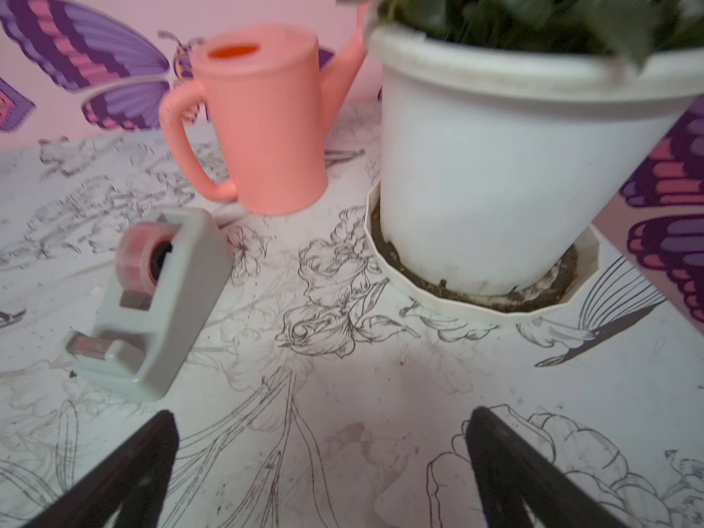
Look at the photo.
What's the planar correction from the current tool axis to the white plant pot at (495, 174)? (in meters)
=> Right 0.078 meters and up 0.060 meters.
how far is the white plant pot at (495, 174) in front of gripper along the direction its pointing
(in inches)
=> Approx. 3.0 inches.
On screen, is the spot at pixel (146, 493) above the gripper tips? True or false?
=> False.
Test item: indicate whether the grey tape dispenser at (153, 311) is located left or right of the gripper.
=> Left.
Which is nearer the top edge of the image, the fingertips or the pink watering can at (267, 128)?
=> The pink watering can at (267, 128).
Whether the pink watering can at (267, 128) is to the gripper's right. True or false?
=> False.
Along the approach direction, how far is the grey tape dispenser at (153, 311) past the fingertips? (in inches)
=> Approx. 3.3 inches.
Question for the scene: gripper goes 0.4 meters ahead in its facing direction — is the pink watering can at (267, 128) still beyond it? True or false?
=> False.
